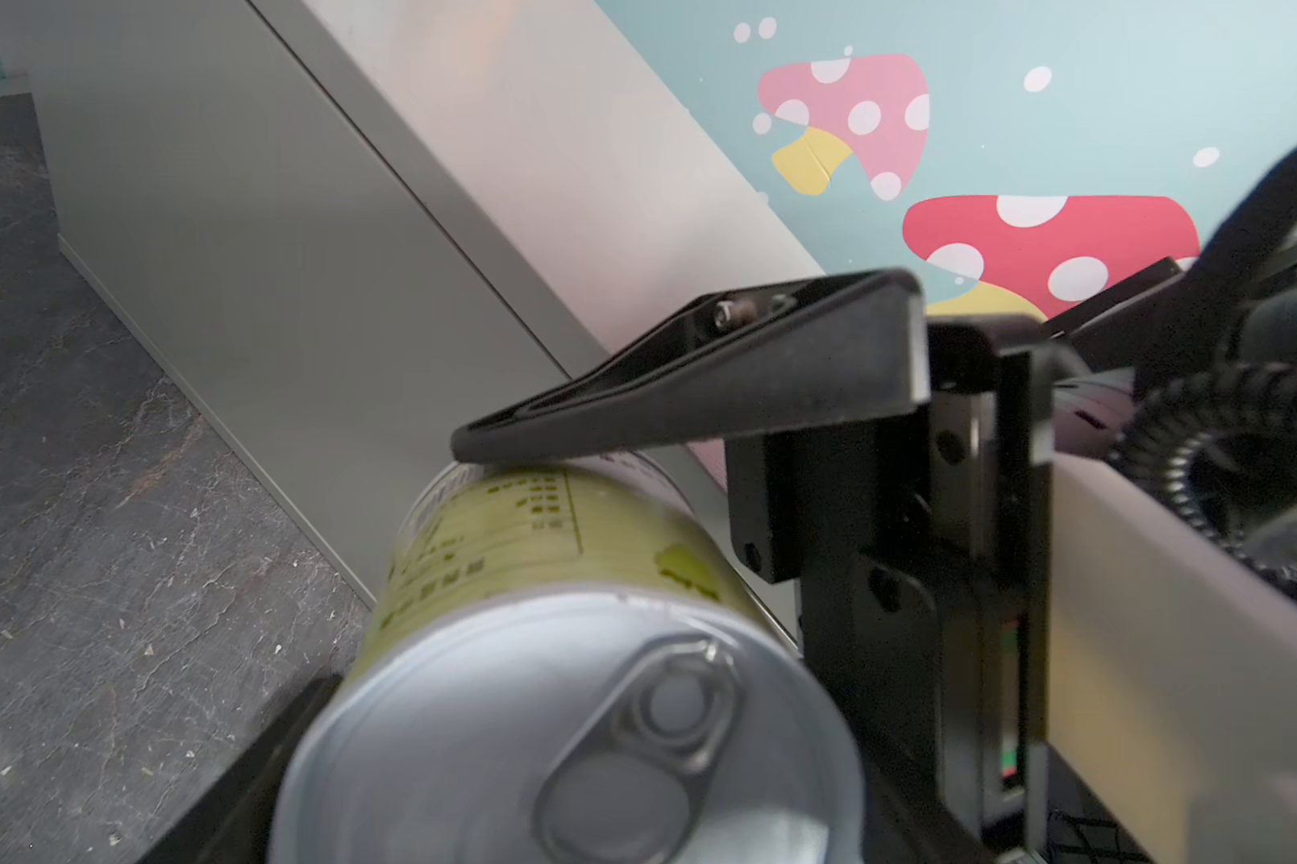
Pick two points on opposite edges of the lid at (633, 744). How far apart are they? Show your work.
Physical span ≈ 6.5 cm
Edges: (301, 744), (853, 744)
Span in pixels = 853 − 301 = 552 px
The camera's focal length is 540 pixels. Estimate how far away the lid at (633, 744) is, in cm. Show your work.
Distance = focal length × physical span ÷ span in pixels = 540 × 6.5 ÷ 552 = 6.4 cm
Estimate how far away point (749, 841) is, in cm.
6.6
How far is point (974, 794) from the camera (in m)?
0.097
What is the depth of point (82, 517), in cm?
36.8
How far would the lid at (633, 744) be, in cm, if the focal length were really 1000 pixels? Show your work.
Distance = focal length × physical span ÷ span in pixels = 1000 × 6.5 ÷ 552 = 11.8 cm
